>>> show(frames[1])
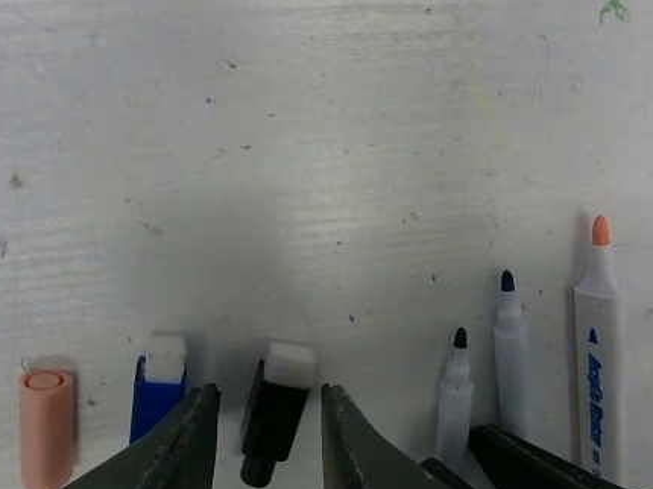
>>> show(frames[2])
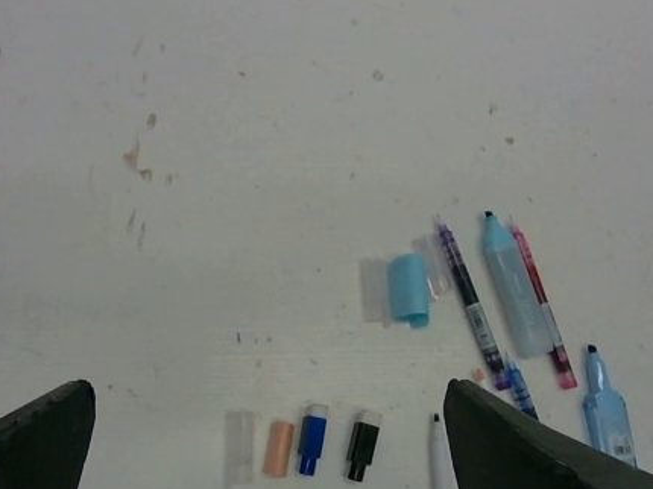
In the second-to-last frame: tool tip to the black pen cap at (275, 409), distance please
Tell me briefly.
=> I estimate 0.5 cm.
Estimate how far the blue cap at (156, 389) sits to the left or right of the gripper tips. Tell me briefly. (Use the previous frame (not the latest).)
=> For the blue cap at (156, 389): 2.8 cm to the left.
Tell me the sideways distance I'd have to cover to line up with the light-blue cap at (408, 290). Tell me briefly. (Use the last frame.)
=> Best guess: 7.0 cm to the right.
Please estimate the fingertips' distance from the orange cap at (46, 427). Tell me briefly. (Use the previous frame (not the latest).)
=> About 5.7 cm from the orange cap at (46, 427).
